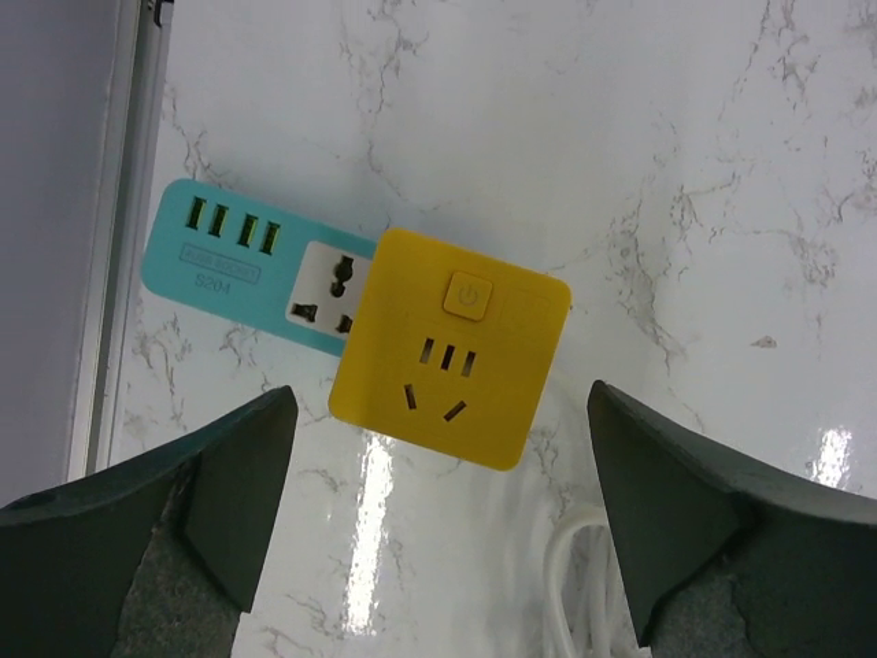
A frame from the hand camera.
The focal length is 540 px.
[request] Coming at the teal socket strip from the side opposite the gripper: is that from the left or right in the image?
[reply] left
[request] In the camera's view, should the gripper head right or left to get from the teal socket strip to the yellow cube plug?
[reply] right
